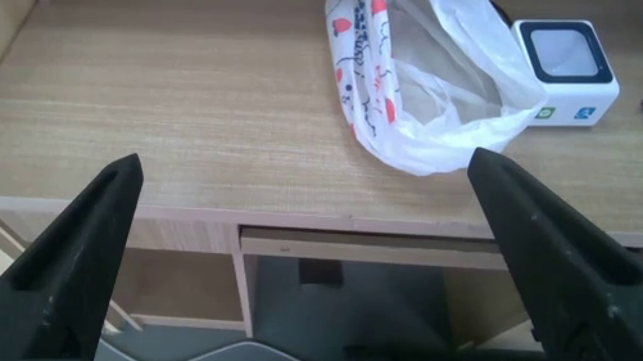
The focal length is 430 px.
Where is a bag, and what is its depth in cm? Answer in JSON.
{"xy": [442, 93], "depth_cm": 48.6}
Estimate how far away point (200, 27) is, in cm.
54.8
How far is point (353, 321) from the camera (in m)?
1.00
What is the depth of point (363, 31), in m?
0.46
